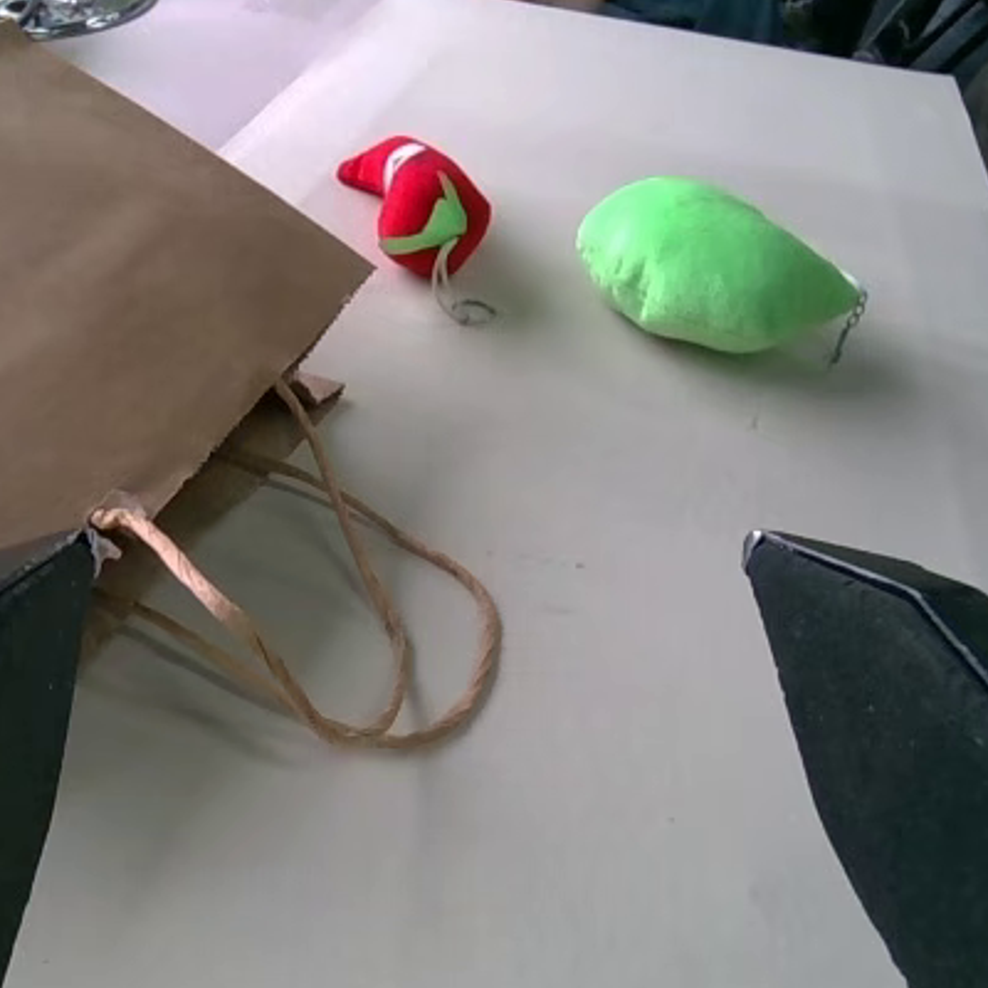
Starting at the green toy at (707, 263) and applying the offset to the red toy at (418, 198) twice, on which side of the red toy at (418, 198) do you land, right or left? left
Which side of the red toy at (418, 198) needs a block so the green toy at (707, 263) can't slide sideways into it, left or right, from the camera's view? right
